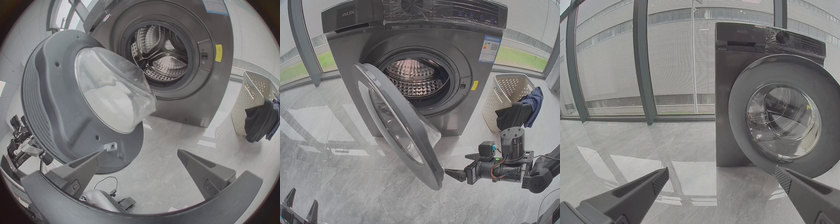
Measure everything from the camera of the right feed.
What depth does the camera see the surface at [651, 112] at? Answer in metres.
About 1.370 m.
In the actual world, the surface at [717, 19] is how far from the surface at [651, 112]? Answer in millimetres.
About 1265 mm.
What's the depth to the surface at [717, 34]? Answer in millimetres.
About 403 mm.
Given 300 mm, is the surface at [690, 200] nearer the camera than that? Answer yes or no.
No.
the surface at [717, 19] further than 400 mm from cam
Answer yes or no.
Yes.
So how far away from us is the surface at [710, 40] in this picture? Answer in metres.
About 1.045 m.
